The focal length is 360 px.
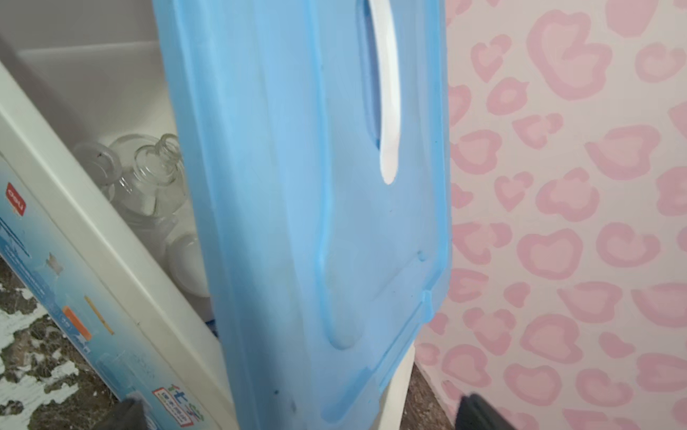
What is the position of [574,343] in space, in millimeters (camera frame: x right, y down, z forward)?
(312, 165, 532)

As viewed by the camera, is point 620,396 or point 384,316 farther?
point 620,396

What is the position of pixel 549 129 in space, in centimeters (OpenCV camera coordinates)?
(24.9, -9.8, 47.4)

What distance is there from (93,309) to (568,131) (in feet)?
1.705

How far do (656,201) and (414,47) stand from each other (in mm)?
396

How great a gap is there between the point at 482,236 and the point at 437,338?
18.2 centimetres

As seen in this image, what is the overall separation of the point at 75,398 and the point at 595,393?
24.75 inches

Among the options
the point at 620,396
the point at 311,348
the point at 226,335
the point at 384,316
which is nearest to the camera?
the point at 226,335

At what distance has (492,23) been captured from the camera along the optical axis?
18.20 inches

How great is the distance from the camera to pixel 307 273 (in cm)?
13.4

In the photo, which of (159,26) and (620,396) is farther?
(620,396)

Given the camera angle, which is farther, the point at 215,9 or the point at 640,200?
the point at 640,200

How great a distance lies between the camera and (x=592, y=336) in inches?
20.50

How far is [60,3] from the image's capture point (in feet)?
0.633

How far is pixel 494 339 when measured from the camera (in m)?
0.574

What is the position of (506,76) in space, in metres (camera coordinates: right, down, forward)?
(0.200, -0.162, 0.473)

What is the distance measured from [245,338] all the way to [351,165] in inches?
3.34

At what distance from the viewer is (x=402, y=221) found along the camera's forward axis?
8.68 inches

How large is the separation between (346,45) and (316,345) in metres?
0.119

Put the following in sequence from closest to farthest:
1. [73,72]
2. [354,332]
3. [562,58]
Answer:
1. [354,332]
2. [73,72]
3. [562,58]

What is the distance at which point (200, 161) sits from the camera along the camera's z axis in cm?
9.8

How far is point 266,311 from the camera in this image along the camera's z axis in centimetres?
11.4

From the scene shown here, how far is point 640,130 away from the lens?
1.456ft
